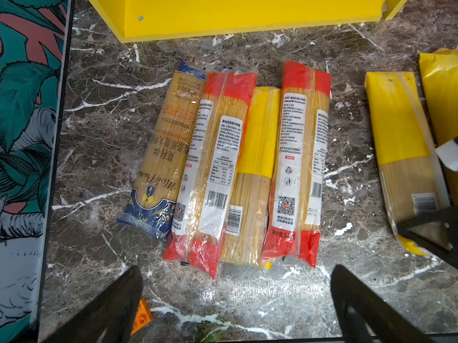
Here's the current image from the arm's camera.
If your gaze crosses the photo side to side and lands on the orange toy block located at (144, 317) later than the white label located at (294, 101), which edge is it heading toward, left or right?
left
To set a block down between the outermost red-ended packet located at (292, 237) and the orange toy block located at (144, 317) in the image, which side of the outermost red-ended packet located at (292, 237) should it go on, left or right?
left
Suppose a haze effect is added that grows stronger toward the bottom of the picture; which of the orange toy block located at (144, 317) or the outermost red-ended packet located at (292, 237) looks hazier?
the orange toy block
